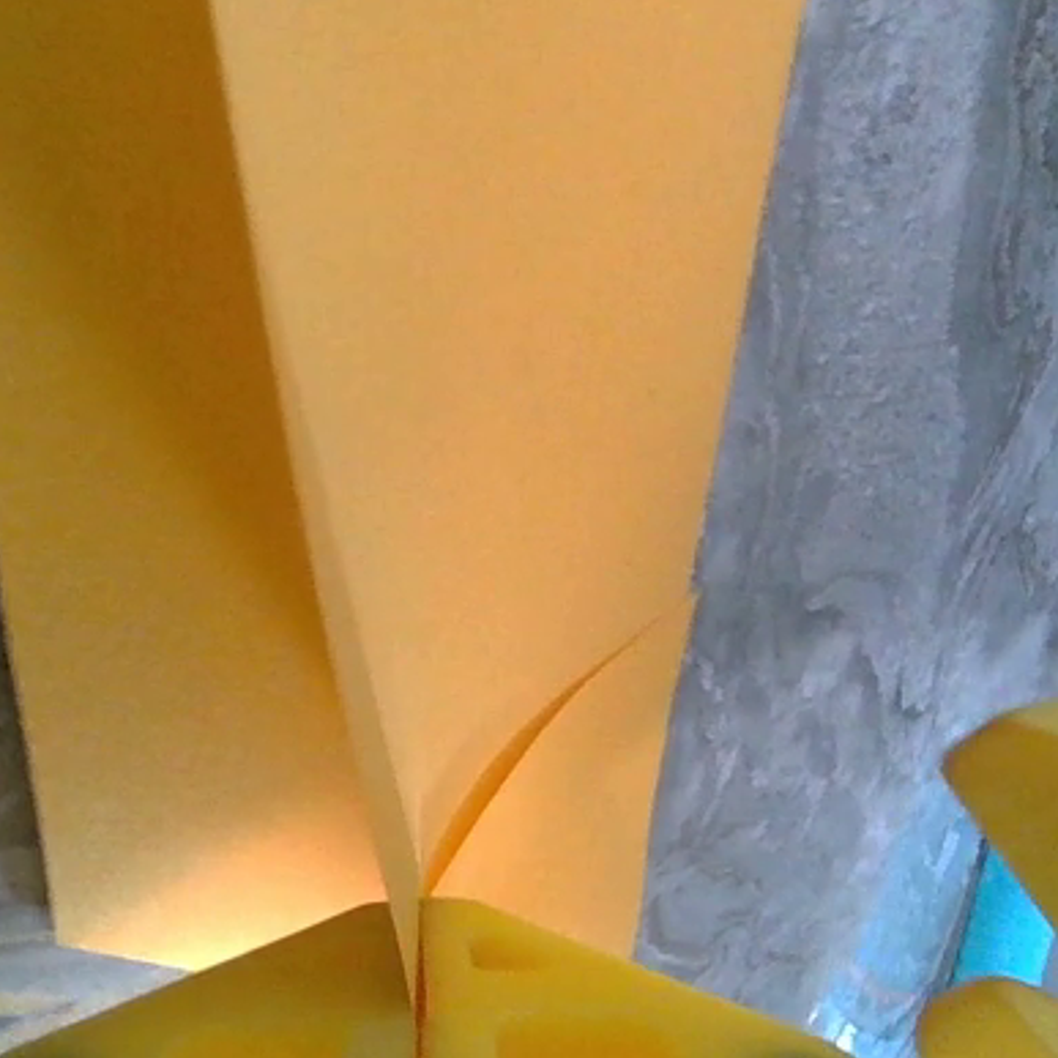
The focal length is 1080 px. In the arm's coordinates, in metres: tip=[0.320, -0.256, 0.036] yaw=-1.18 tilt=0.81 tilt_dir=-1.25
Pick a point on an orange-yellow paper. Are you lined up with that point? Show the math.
Orange-yellow paper: pixel (351, 206)
Going straight down, the gripper lands at: (301, 875)
Error right in the picture ≈ 0.011 m
Error up in the picture ≈ 0.059 m
Picture right, in the arm's axes = (cos(yaw), sin(yaw)) = (cos(-1.18), sin(-1.18)) = (0.381, -0.925)
Picture up, in the arm's axes = (-sin(yaw), cos(yaw)) = (0.925, 0.381)
Move = error right × picture right + error up × picture up = 0.011 × (0.381, -0.925) + 0.059 × (0.925, 0.381) = (0.059, 0.012) m
Target = tip + move = (0.320, -0.256) + (0.059, 0.012) = (0.379, -0.244) m
Distance to move = √(0.059² + 0.012²) = 0.060 m
Lined up (within 0.02 m)? 0.060 ≥ 0.02, so no
